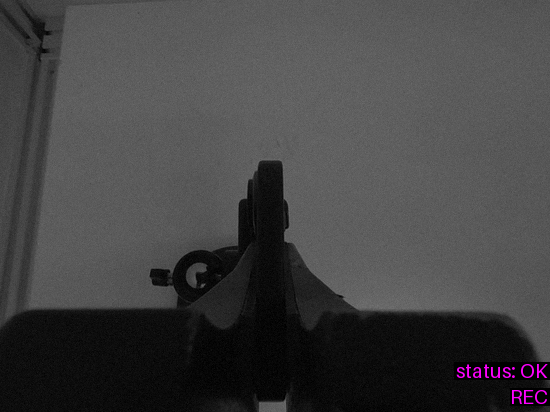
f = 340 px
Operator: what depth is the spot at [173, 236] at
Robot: 35 centimetres.
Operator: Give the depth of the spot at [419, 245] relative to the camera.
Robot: I'd say 35 centimetres.
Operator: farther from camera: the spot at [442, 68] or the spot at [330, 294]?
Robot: the spot at [442, 68]
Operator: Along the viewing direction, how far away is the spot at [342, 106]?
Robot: Its depth is about 40 centimetres.
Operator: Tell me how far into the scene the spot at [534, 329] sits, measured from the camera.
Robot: 33 centimetres from the camera.
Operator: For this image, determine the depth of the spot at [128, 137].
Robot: 39 centimetres.
